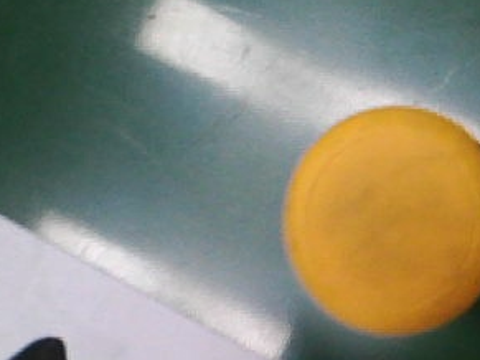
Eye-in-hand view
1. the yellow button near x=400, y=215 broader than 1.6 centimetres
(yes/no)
Yes.
